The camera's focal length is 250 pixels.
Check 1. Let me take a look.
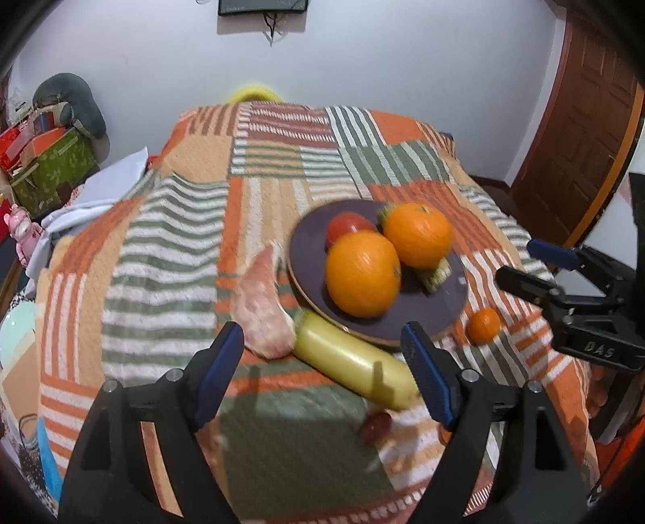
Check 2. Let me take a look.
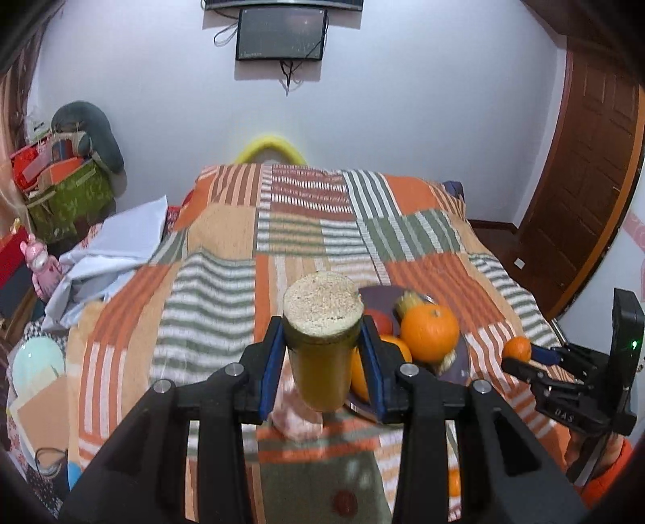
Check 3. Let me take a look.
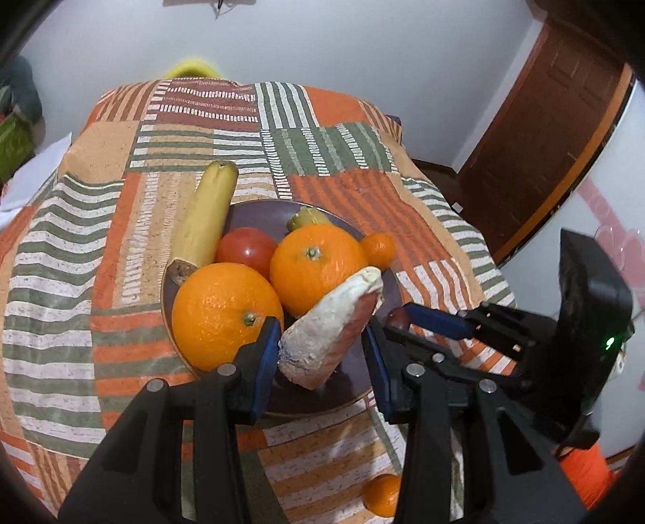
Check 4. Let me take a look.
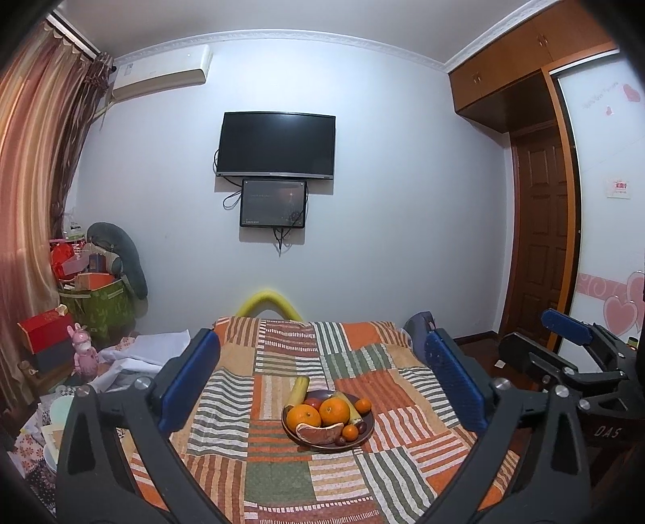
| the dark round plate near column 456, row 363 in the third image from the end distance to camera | 25.2cm |
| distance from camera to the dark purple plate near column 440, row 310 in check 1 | 21.7cm |
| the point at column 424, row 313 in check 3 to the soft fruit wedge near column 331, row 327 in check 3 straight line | 10.5cm |
